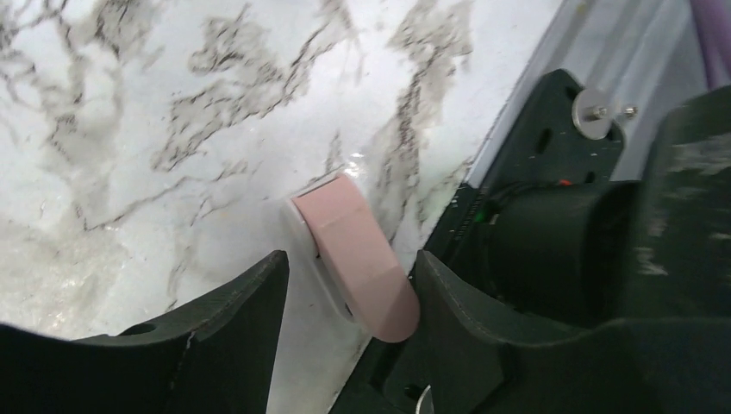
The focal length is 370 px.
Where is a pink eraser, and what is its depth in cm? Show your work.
Position in the image: (366, 272)
Edge pixels: (320, 186), (403, 339)
Apparent size = √((403 − 320)² + (339 − 186)²) = 174 px
Physical size ≈ 6.5 cm
Depth = focal length × physical size ÷ apparent size = 370 × 6.5 ÷ 174 = 13.8 cm
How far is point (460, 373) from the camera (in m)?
0.077
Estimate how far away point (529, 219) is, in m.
0.163
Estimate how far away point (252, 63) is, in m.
0.154
